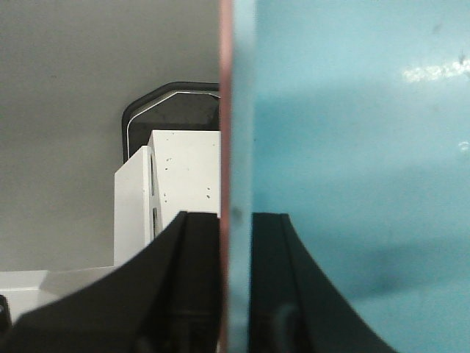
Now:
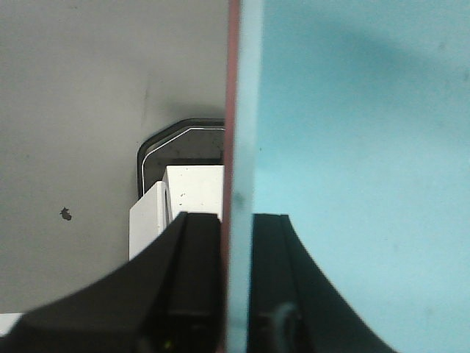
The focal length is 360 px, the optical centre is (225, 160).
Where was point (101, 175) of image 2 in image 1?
[85, 133]
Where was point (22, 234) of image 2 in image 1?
[5, 191]
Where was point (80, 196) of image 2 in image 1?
[64, 154]
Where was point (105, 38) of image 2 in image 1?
out of view
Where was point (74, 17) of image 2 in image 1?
out of view
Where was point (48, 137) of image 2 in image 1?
[30, 92]
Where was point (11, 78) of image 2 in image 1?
out of view
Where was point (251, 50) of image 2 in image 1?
moved
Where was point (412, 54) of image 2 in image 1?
out of view
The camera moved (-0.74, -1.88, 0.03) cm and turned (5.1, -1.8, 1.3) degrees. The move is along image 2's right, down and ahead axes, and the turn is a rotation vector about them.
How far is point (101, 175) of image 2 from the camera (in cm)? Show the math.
Same point in image 1: (85, 133)
Lens distortion: small
Corrected for the turn = (85, 133) rotated by (-5.1, 1.8, -1.3) degrees = (98, 168)
Disparity in y = 168 − 175 = -7 px, too small to triangulate
Estimated depth ≈ 97.4 cm
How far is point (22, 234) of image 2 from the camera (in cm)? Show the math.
Same point in image 1: (5, 191)
Lens distortion: small
Corrected for the turn = (5, 191) rotated by (-5.1, 1.8, -1.3) degrees = (19, 228)
Disparity in y = 228 − 234 = -6 px, too small to triangulate
Estimated depth ≈ 98.0 cm
